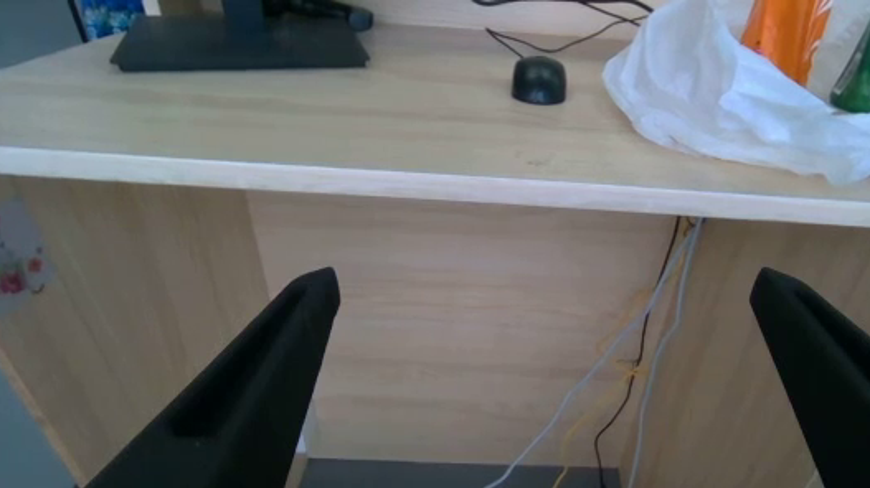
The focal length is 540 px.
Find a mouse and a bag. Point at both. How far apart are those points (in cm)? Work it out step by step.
Mouse: pixel (540, 83), depth ≈ 48.8 cm
Bag: pixel (705, 98), depth ≈ 37.2 cm
Offset in the image plane ≈ 12.3 cm
Depth offset = 48.8 − 37.2 = 11.6 cm
Straight-line distance = √(offset in the image plane² + depth offset²) = √(12.3² + 11.6²) = 16.9 cm
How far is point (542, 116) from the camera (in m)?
0.46
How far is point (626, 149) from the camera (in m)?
0.41
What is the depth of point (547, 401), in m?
1.16
